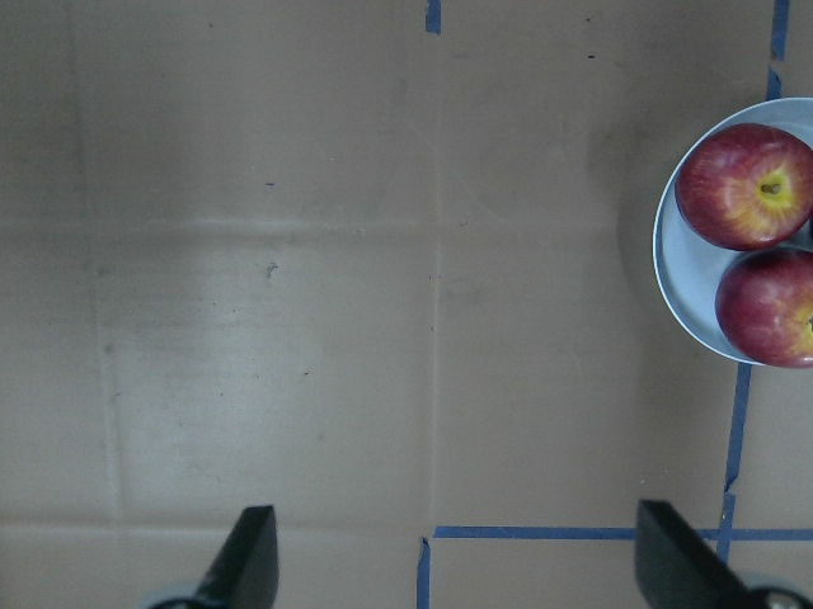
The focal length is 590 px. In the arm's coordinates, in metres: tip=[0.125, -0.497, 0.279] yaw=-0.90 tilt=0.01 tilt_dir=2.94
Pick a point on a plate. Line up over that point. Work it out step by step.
Plate: pixel (690, 265)
Where the gripper would land: (431, 344)
Offset right in the image ≈ 0.180 m
Offset up in the image ≈ 0.055 m
Image right, in the arm's axes = (cos(yaw), sin(yaw)) = (cos(-0.90), sin(-0.90)) = (0.622, -0.783)
Image up, in the arm's axes = (-sin(yaw), cos(yaw)) = (0.783, 0.622)
Move = offset right × image right + offset up × image up = 0.180 × (0.622, -0.783) + 0.055 × (0.783, 0.622) = (0.155, -0.107) m
Goal = tip + move = (0.125, -0.497) + (0.155, -0.107) = (0.280, -0.604) m
Distance to move = √(0.155² + (-0.107)²) = 0.188 m
Lined up before the move (within 0.02 m)? 0.188 ≥ 0.02, so no
